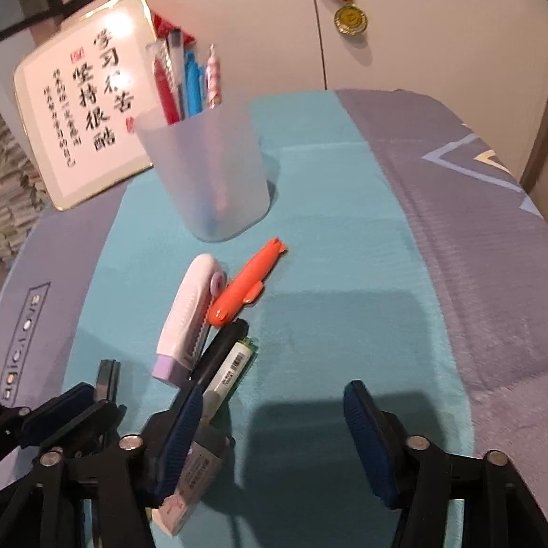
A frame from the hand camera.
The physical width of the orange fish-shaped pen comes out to 0.018 m.
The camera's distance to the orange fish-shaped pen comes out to 0.169 m.
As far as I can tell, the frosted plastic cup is 0.148 m from the camera.
